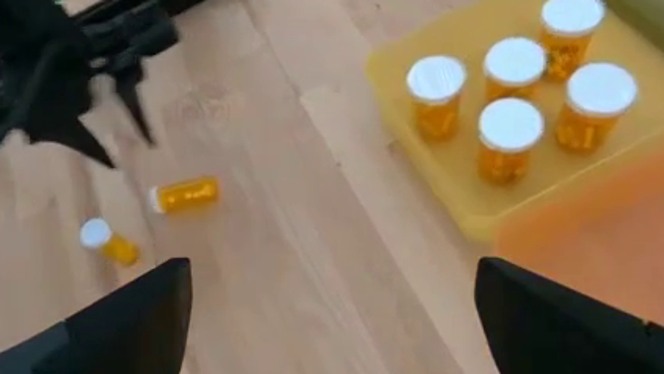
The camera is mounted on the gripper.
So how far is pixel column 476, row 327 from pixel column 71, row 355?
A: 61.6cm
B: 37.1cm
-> B
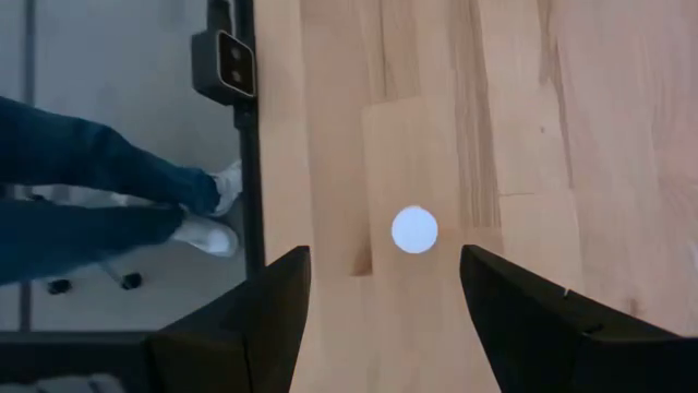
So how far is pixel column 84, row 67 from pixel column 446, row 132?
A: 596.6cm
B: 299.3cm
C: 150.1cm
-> C
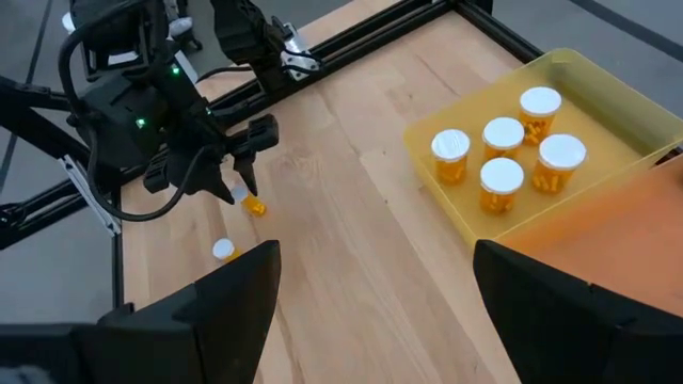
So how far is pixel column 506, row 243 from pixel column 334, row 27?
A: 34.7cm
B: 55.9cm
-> B
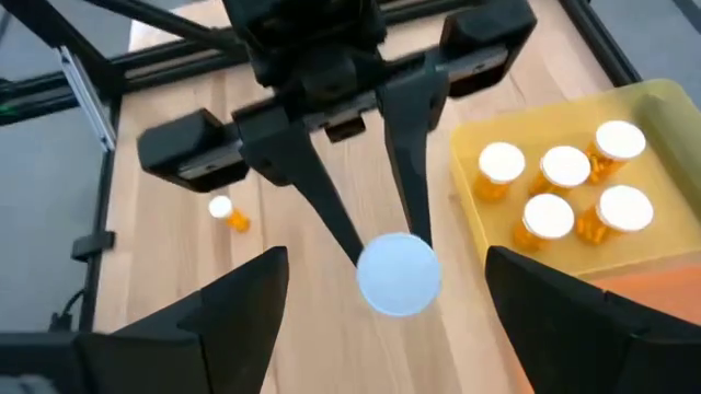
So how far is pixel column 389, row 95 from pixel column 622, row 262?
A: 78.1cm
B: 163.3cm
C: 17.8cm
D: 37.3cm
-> D
